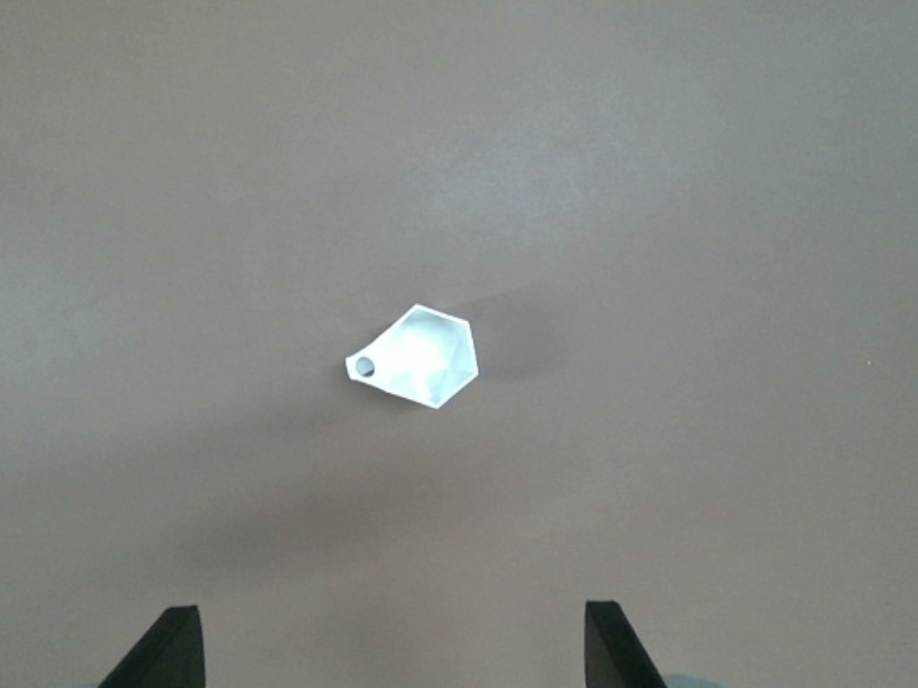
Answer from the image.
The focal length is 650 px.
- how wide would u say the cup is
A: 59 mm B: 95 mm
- B
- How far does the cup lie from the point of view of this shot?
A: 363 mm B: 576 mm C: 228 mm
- B
